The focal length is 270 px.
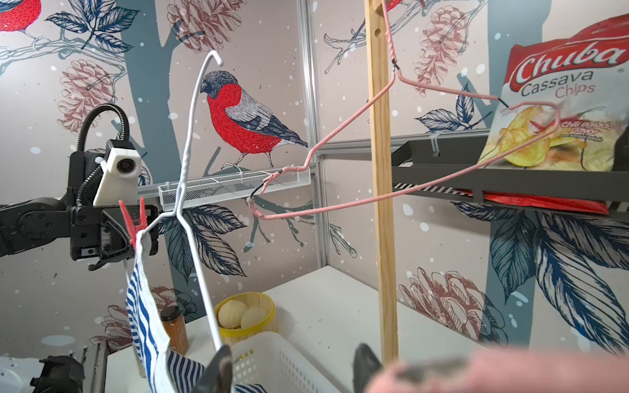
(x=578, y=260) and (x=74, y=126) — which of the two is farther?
(x=74, y=126)

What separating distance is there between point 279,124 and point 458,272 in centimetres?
66.5

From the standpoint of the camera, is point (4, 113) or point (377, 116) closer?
point (377, 116)

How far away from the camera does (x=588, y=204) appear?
0.364 m

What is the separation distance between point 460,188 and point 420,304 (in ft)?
1.351

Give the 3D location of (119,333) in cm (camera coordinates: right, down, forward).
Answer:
(-54.6, 35.7, 70.9)

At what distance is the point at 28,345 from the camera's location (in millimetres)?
598

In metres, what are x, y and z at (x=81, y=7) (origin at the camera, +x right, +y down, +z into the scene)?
(-0.551, -0.415, 0.600)

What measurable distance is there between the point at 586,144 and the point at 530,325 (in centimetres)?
38.4

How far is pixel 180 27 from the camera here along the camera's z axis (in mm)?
728

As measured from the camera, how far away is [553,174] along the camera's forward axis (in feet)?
1.227

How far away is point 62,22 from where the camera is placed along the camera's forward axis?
58.4 centimetres

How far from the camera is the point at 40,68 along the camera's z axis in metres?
0.569

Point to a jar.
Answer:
(174, 328)

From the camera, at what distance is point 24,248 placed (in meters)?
0.337

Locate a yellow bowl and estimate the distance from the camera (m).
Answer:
(243,320), 0.654 m

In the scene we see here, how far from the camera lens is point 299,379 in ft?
1.485

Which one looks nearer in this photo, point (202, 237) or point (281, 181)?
point (202, 237)

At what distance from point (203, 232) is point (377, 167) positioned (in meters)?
0.625
